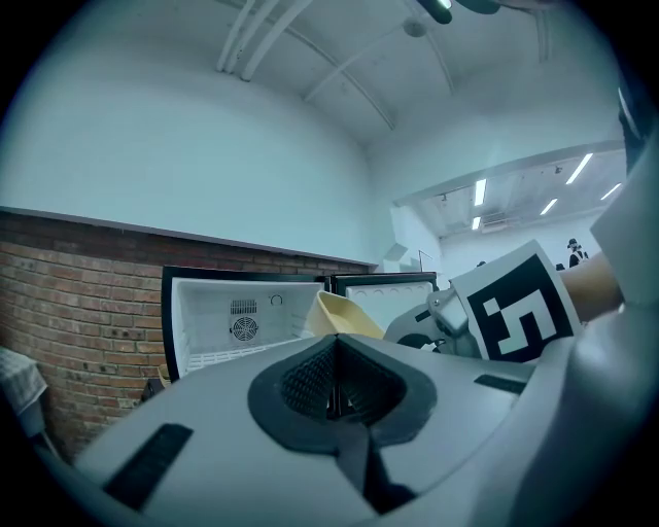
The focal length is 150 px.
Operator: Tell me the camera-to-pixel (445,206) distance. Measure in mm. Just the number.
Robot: 3335
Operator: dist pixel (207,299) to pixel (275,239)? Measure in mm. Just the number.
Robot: 543
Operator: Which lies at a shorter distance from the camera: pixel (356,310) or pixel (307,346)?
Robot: pixel (307,346)
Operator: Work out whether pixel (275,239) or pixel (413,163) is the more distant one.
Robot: pixel (413,163)
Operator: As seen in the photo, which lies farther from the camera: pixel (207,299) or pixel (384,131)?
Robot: pixel (384,131)
